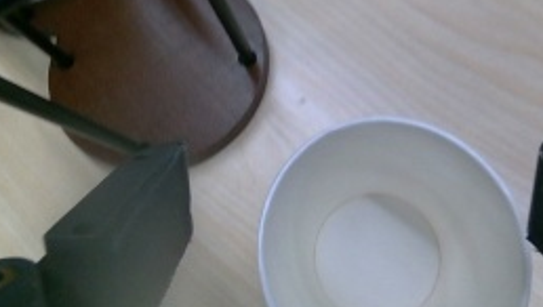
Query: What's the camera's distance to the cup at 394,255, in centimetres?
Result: about 19.2 cm
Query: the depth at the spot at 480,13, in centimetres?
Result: about 21.2 cm
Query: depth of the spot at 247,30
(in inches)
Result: about 8.6 in
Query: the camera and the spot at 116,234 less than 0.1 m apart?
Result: yes
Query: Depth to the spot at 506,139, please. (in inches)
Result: about 7.7 in
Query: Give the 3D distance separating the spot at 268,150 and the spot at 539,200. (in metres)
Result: about 0.137 m
